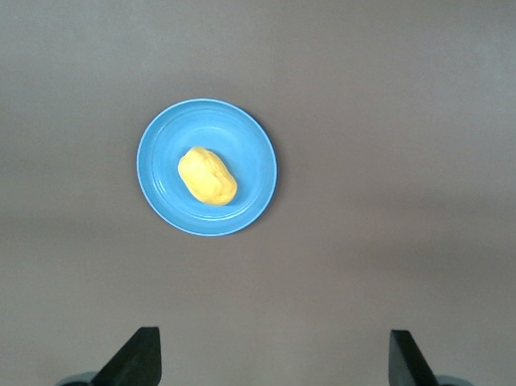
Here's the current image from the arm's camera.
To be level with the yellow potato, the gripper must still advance 36.8 cm.
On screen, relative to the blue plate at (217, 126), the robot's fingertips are lower.
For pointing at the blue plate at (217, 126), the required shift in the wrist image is up.
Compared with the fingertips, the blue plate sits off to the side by 10.8 cm to the left.
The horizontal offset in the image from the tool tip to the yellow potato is 11.9 cm to the left.
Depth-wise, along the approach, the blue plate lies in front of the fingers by 40.5 cm.
